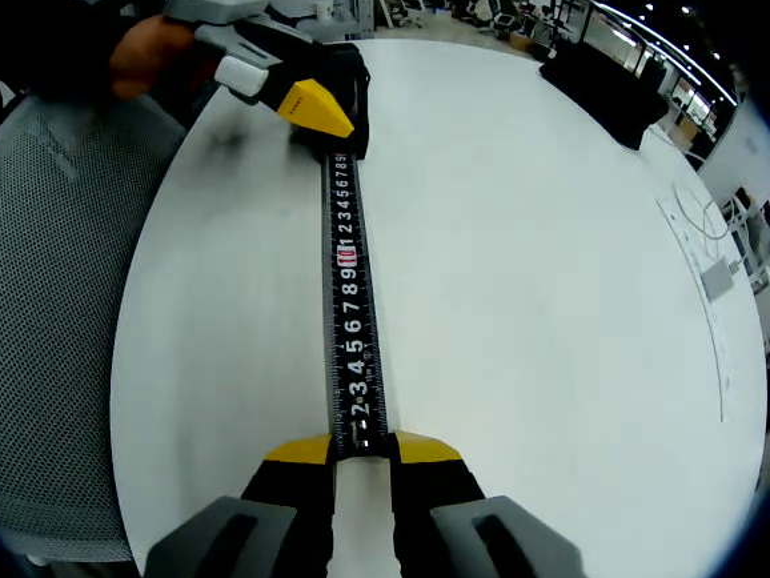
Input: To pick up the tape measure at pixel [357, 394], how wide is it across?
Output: about 2.4 cm
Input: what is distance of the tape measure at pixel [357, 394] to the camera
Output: about 12.1 cm
